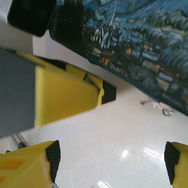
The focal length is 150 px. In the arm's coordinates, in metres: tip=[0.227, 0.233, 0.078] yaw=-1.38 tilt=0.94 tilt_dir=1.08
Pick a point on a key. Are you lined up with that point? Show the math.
Key: pixel (158, 105)
Where the gripper would land, going straight down: (166, 134)
Gap right in the picture ≈ -0.002 m
Gap up in the picture ≈ 0.026 m
Picture right, in the arm's axes = (cos(yaw), sin(yaw)) = (cos(-1.38), sin(-1.38)) = (0.190, -0.982)
Picture up, in the arm's axes = (-sin(yaw), cos(yaw)) = (0.982, 0.190)
Move = gap right × picture right + gap up × picture up = -0.002 × (0.190, -0.982) + 0.026 × (0.982, 0.190) = (0.025, 0.007) m
Goal = tip + move = (0.227, 0.233) + (0.025, 0.007) = (0.252, 0.240) m
Length of the move = √(0.025² + 0.007²) = 0.026 m
Lined up (within 0.02 m)? 0.026 ≥ 0.02, so no
